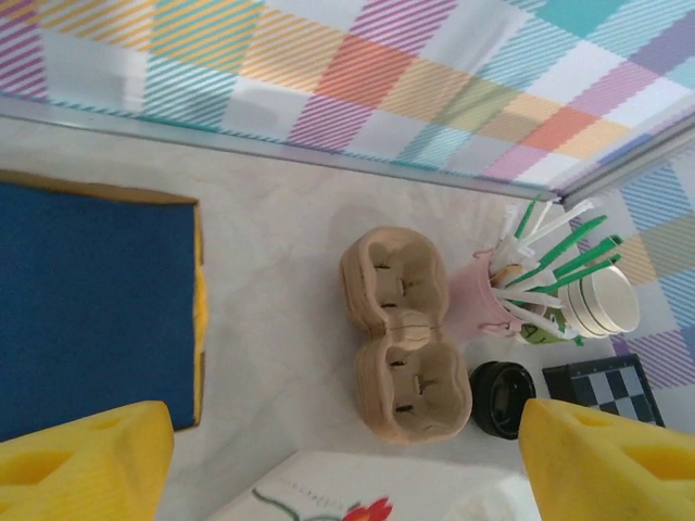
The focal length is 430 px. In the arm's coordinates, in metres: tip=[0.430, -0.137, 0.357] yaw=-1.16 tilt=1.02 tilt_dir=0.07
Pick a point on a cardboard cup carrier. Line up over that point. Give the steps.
Cardboard cup carrier: pixel (402, 331)
Spot straight below the gripper: (153, 467)
Error right in the picture ≈ 0.198 m
Error up in the picture ≈ 0.121 m
Picture right, in the arm's axes = (cos(yaw), sin(yaw)) = (cos(-1.16), sin(-1.16)) = (0.399, -0.917)
Picture up, in the arm's axes = (-sin(yaw), cos(yaw)) = (0.917, 0.399)
Move = error right * picture right + error up * picture up = 0.198 * (0.399, -0.917) + 0.121 * (0.917, 0.399) = (0.190, -0.133) m
Target = tip + move = (0.430, -0.137) + (0.190, -0.133) = (0.620, -0.270) m
Distance to move = sqrt(0.190^2 + (-0.133)^2) = 0.232 m
Lined up already (within 0.02 m)? 0.232 >= 0.02, so no
